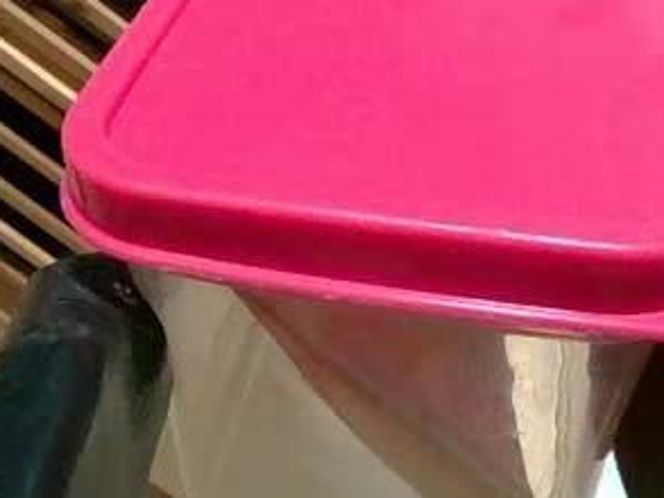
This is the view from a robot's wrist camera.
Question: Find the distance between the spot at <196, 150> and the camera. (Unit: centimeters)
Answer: It's about 8.3 cm away.

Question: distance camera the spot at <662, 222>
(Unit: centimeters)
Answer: Roughly 7.3 cm.

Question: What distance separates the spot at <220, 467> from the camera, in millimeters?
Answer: About 118 mm from the camera.

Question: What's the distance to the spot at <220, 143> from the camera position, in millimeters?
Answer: The camera is 84 mm from the spot at <220, 143>.

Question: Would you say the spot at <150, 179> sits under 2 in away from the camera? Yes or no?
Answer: No.

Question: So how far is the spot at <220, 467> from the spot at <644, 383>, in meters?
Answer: About 0.054 m apart.

